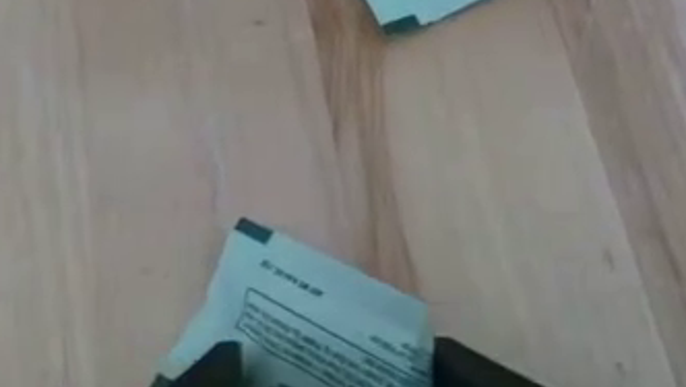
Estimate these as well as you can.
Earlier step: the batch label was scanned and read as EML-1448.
Q: How much distance separates the camera from the spot at pixel (x=127, y=354) (millimeters)?
A: 91 millimetres
Q: Estimate depth: the sachet at (x=261, y=325). Answer in millimeters.
A: 95 millimetres
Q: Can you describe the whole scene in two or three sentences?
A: A pale packet with dark printed text and a dark corner lies on a light wooden surface near the bottom of the view, with dark gripper fingers on either side of it. Part of another similar pale item is visible at the top edge. The image is somewhat blurry.
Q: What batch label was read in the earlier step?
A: EML-1448
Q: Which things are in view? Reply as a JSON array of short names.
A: ["printed pale packet", "partly visible pale packet", "wooden surface", "dark gripper fingers"]
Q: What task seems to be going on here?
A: Picking up a small packet
